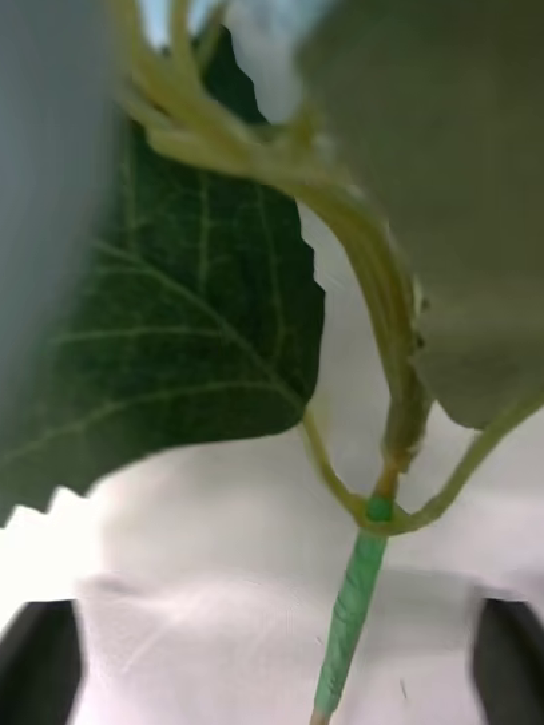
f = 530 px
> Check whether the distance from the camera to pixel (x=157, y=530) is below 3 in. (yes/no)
no
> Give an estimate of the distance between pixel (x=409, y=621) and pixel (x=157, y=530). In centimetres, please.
5.6 cm
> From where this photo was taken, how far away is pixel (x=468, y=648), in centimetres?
Somewhere near 11.0 cm.
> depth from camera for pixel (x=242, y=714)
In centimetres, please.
Somewhere near 12.5 cm.
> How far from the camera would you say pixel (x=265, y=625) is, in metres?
0.114 m or so.
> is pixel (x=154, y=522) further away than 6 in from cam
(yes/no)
no
